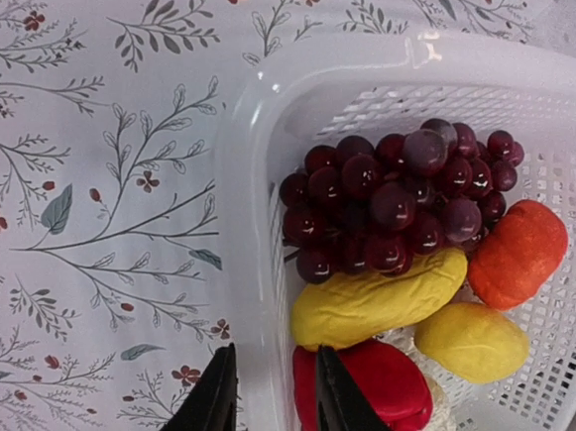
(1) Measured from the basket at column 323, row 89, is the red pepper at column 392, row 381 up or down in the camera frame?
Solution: Down
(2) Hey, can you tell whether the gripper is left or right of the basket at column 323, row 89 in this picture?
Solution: Left
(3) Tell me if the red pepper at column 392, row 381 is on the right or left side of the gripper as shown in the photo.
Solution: Right
